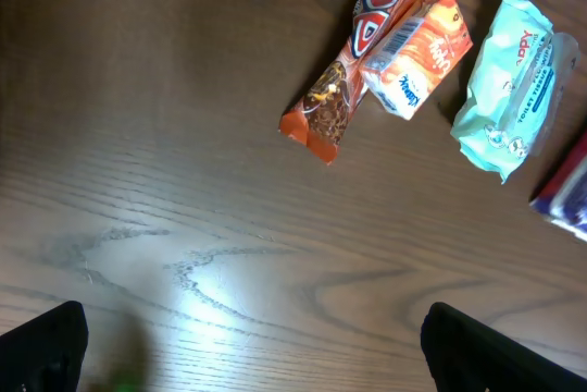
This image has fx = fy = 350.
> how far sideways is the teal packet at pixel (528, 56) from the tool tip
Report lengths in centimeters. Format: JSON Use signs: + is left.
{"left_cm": -20.0}
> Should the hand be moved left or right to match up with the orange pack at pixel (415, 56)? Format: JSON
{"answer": "right"}
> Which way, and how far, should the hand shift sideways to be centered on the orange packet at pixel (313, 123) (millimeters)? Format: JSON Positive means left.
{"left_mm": -44}
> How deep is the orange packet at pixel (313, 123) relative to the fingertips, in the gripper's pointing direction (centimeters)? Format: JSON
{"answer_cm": 17.8}
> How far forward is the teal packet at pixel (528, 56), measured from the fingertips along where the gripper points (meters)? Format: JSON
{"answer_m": 0.201}
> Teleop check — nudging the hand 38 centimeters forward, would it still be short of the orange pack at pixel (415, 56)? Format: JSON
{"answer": false}
